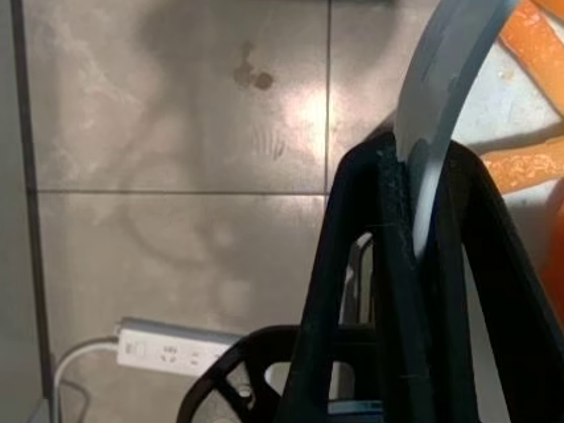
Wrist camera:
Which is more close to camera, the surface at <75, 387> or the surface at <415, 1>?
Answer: surface at <415, 1>
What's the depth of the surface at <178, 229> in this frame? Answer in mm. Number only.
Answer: 1147
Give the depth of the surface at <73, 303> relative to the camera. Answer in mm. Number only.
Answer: 1184
